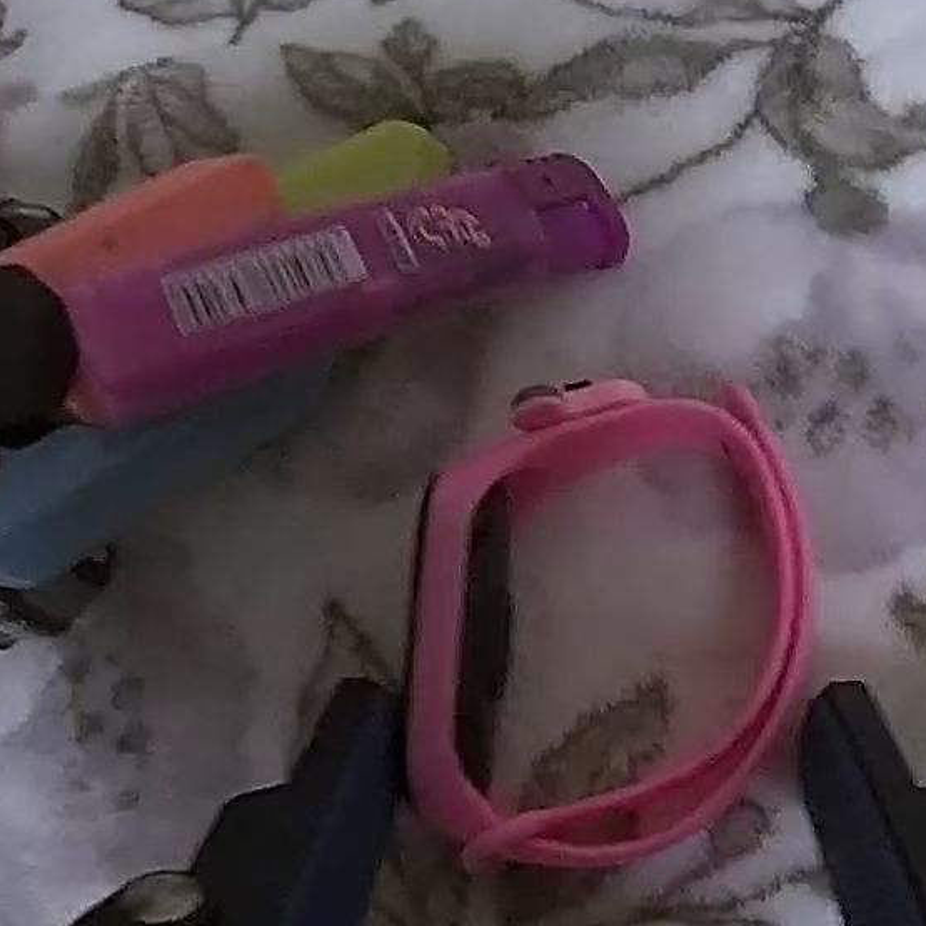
A mislabeled point sits on the pink wristband near [576, 427] although it was supposed to mark the purple highlighter near [307, 286]. Is the mistake an offset to the right or left? right
After a vertical flip of this frame, where would the purple highlighter near [307, 286] appear: left or right? left
